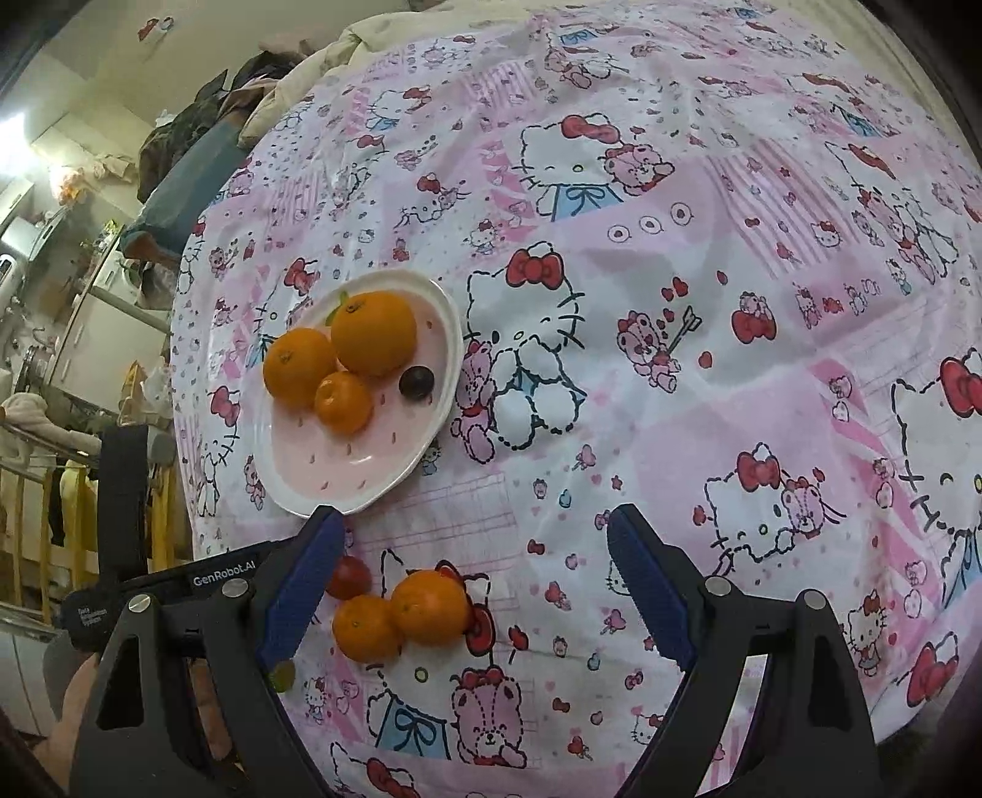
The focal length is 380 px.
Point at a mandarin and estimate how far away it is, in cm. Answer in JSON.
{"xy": [373, 331], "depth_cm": 23.8}
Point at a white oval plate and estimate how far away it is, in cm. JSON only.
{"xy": [308, 466], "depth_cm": 27.0}
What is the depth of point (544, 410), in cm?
20.0
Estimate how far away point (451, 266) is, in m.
0.28
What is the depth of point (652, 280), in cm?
19.3
